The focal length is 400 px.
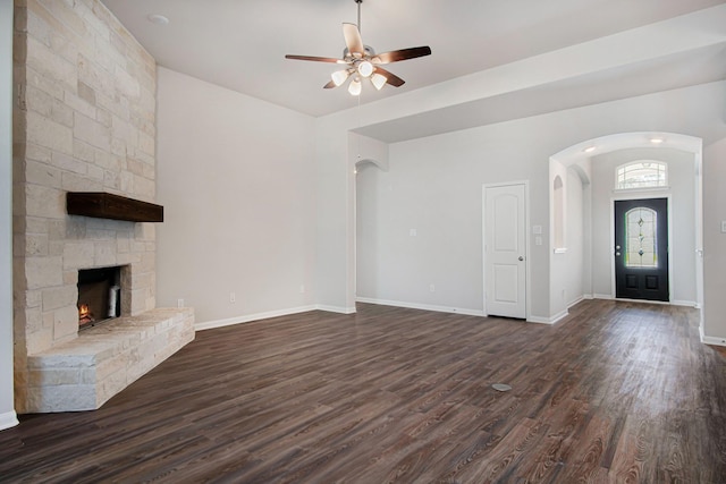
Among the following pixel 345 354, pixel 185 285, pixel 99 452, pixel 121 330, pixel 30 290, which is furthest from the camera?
pixel 185 285

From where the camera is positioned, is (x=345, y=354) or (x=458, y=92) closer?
(x=345, y=354)

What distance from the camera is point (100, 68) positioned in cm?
360

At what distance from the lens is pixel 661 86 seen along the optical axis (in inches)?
182

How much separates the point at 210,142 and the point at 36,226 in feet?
9.24

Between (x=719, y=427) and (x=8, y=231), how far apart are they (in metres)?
4.66

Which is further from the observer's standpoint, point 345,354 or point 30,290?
point 345,354

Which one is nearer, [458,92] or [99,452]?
[99,452]

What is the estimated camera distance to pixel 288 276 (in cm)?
639

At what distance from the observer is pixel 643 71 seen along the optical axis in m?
4.21

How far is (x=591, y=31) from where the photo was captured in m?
4.02

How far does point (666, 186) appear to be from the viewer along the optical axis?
7.66 m

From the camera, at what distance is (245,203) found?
18.9 feet

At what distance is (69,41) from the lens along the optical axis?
10.5 ft

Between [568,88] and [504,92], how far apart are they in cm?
73

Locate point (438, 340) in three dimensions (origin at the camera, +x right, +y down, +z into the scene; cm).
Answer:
(90, 118, 472)

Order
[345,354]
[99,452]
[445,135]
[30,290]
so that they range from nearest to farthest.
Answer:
[99,452]
[30,290]
[345,354]
[445,135]

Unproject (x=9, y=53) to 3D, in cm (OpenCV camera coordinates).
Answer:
(-225, -120, 252)

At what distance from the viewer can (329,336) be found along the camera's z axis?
4.95 metres

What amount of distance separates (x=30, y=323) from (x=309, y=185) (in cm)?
456

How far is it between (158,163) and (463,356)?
416 centimetres

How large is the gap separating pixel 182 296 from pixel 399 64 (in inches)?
155

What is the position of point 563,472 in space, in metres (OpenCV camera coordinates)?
(1.02, 1.17, 2.01)
